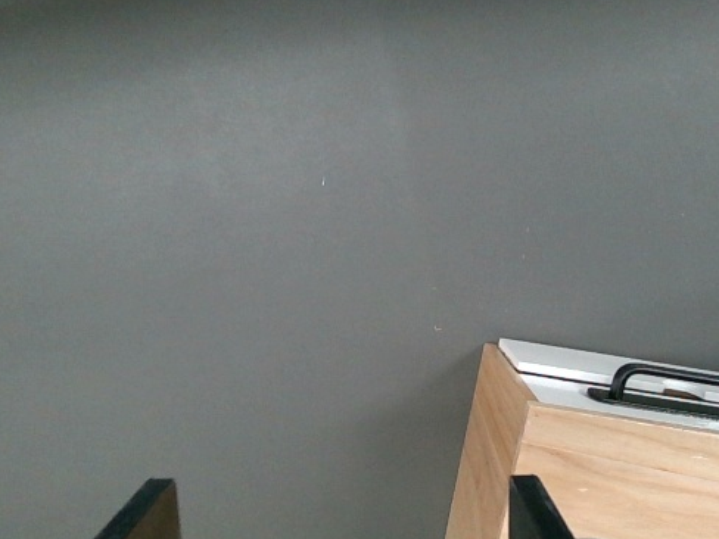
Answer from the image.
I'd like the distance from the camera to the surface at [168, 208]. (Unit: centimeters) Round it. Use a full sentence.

The surface at [168, 208] sits 64cm from the camera.

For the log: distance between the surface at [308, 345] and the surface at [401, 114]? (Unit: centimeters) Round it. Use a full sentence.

From the surface at [308, 345] to the surface at [401, 114] it is 27cm.

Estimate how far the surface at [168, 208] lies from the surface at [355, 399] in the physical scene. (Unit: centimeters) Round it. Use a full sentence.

As the crow flies, the surface at [355, 399] to the surface at [168, 208] is 30cm.

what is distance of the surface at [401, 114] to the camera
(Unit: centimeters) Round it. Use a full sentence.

Judging by eye, the surface at [401, 114] is 61cm from the camera.

